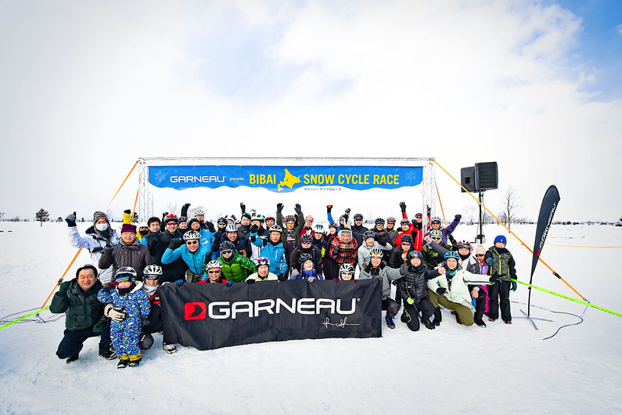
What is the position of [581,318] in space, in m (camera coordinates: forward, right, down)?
(5.19, 5.19, 2.12)

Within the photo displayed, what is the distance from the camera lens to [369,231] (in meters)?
5.91

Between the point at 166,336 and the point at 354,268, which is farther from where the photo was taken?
the point at 354,268

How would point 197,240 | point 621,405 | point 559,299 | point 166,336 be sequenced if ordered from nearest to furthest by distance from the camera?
point 621,405, point 166,336, point 197,240, point 559,299

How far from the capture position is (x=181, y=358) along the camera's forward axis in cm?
385

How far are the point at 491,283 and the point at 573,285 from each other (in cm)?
490

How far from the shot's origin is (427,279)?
5324 millimetres

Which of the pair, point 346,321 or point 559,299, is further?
point 559,299

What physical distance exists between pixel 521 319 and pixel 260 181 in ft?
23.3

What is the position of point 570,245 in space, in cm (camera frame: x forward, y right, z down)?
(1783, 1711, 250)

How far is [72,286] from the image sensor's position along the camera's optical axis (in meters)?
3.70

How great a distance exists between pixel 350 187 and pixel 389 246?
108 inches

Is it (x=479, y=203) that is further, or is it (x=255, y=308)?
(x=479, y=203)

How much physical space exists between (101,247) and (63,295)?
4.66 ft

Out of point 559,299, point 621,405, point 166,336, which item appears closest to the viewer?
point 621,405

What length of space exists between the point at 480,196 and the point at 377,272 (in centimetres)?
441

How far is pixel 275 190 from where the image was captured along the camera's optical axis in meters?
8.51

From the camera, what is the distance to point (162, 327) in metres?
4.21

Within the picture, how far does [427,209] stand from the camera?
840 cm

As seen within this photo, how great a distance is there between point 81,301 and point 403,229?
6337 millimetres

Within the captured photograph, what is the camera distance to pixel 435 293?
17.1 ft

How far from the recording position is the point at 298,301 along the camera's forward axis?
442 centimetres

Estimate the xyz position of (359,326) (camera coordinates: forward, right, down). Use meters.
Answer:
(4.50, 0.81, 1.97)
